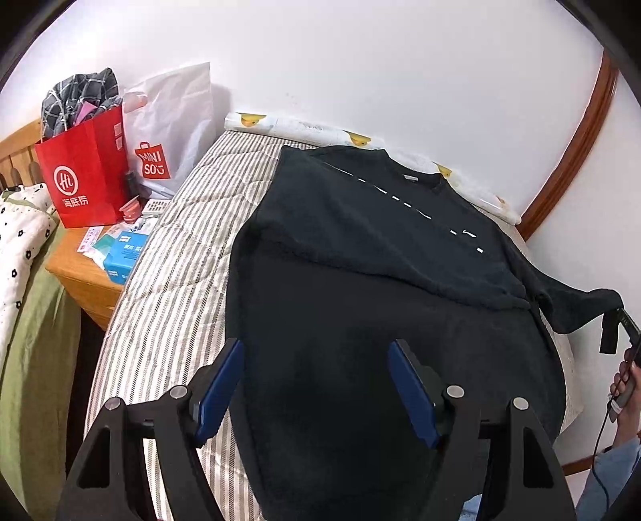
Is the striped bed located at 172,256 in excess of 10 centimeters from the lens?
Yes.
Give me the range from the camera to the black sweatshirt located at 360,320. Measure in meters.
About 0.229 meters.
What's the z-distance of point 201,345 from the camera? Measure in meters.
About 0.190 meters.
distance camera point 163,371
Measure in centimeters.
About 16.6 centimeters.
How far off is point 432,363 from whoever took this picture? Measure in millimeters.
About 205 millimeters.
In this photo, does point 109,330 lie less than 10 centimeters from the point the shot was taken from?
No.
